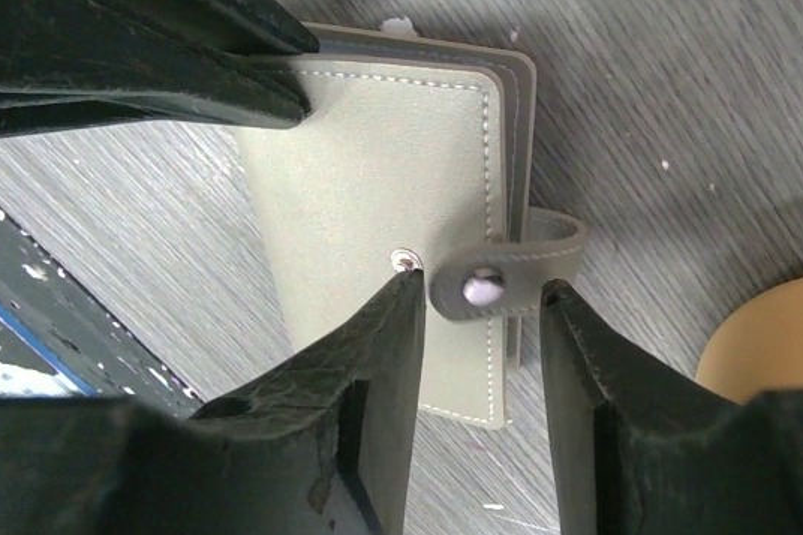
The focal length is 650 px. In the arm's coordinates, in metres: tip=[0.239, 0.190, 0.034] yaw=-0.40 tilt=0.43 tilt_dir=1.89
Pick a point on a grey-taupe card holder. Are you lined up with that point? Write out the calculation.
Grey-taupe card holder: at (387, 186)
Where the gripper would land: (479, 289)
Gap right in the picture ≈ -0.023 m
Gap up in the picture ≈ 0.019 m
Picture right, in the arm's axes = (cos(yaw), sin(yaw)) = (cos(-0.40), sin(-0.40)) = (0.921, -0.389)
Picture up, in the arm's axes = (-sin(yaw), cos(yaw)) = (0.389, 0.921)
Move = gap right × picture right + gap up × picture up = -0.023 × (0.921, -0.389) + 0.019 × (0.389, 0.921) = (-0.014, 0.026) m
Target = tip + move = (0.239, 0.190) + (-0.014, 0.026) = (0.225, 0.216) m
Length of the move = √((-0.014)² + 0.026²) = 0.030 m
Lined up (within 0.02 m)? 0.030 ≥ 0.02, so no
